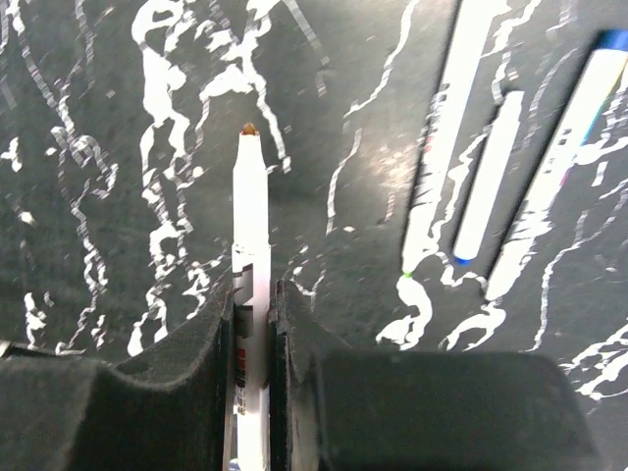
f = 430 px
Between the spot at (94, 416) and the spot at (103, 201), what's the distance in mm?
=> 201
Does the spot at (546, 121) lie beyond 93 mm of the camera? Yes or no?
=> yes
In the actual world, the spot at (312, 224) is how far from the spot at (595, 387) in mm?
=> 205
Can you see whether the spot at (312, 224) or the spot at (24, 351) is farther from the camera?
=> spot at (24, 351)
